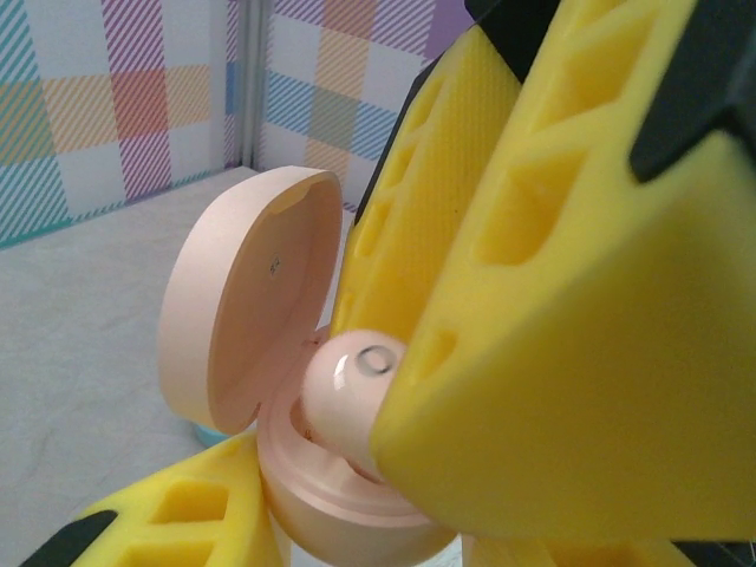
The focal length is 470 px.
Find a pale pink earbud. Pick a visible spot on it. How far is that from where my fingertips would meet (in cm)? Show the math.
Where the fingertips would meet: at (375, 460), depth: about 9.3 cm
Pale pink earbud: at (350, 372), depth: about 5.8 cm
Ahead = object depth - fingertip depth = 5.8 - 9.3 = -3.5 cm
Right of the fingertips: about -0.3 cm
Down from the fingertips: about -2.4 cm
Total distance = sqrt(ahead^2 + right^2 + down^2) = sqrt((-3.5)^2 + (-0.3)^2 + (-2.4)^2) = 4.3 cm
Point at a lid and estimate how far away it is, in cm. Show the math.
Location: (253, 271)
Edges: (198, 423), (292, 167)
Span in pixels = sqrt((292 - 198)^2 + (423 - 167)^2) = 273 px
Real span: about 4.2 cm
Depth = focal length * real span / span in pixels = 470 * 4.2 / 273 = 7.2 cm
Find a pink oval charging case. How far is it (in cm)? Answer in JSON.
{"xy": [240, 339], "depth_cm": 6.9}
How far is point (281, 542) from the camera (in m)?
0.08
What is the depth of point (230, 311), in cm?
6.3
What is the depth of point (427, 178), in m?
0.07
